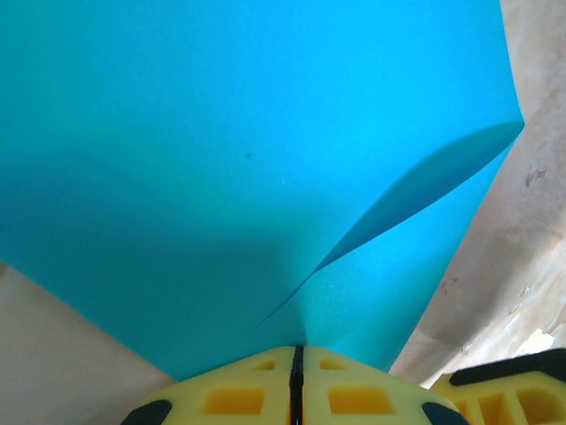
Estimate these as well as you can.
The paper @ column 238, row 178 is to the right of the end effector, true? Answer yes or no.
No
In the camera on the hand, the paper @ column 238, row 178 is how much up or down from the gripper center line in cm? Just the number. Use signs: + is down.
-5.2
I'd like the distance from the camera to the paper @ column 238, row 178. I need it in cm. Just the number.
6.4
